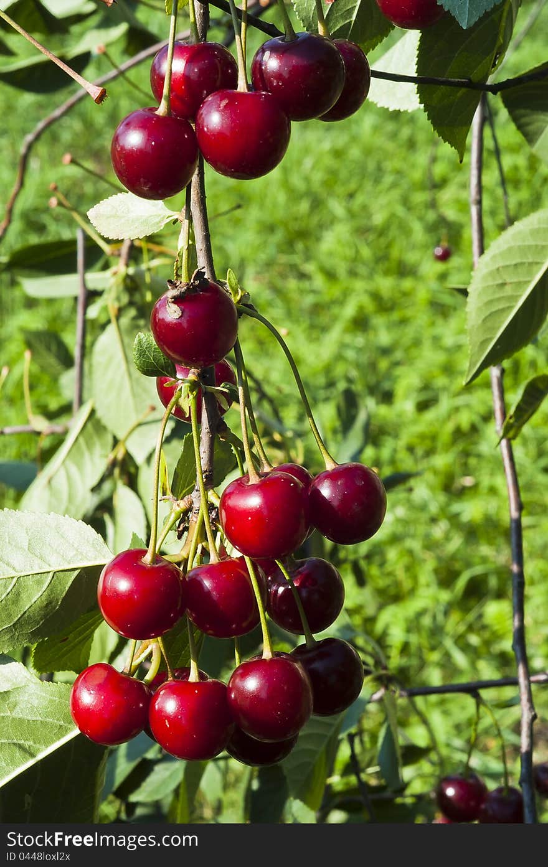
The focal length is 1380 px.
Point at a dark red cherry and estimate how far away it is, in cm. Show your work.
Position in the image: (141, 595)
Opposite edges: (106, 564), (174, 623)
Size in pixels = sqrt((174 - 106)^2 + (623 - 564)^2) = 90 px
Real size: about 1.9 cm
Depth = focal length * real size / size in pixels = 1380 * 1.9 / 90 = 29.1 cm
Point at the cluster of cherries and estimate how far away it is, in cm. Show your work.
Position in the image: (230, 587)
Opposite edges: (216, 754), (230, 295)
Size in pixels = sqrt((230 - 216)^2 + (754 - 295)^2) = 459 px
Real size: about 9.8 cm
Depth = focal length * real size / size in pixels = 1380 * 9.8 / 459 = 29.5 cm
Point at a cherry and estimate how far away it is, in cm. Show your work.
Position in the image: (242, 132)
Opposite edges: (198, 111), (284, 154)
Size in pixels = sqrt((284 - 198)^2 + (154 - 111)^2) = 96 px
Real size: about 2.0 cm
Depth = focal length * real size / size in pixels = 1380 * 2.0 / 96 = 28.8 cm
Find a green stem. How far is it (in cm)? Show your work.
Position in the image: (296, 379)
Opposite edges: (243, 304), (335, 465)
Size in pixels = sqrt((335 - 243)^2 + (465 - 304)^2) = 185 px
Real size: about 4.3 cm
Depth = focal length * real size / size in pixels = 1380 * 4.3 / 185 = 32.1 cm
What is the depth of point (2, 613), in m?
0.33
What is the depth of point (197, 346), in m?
0.29
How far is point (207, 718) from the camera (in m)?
0.29
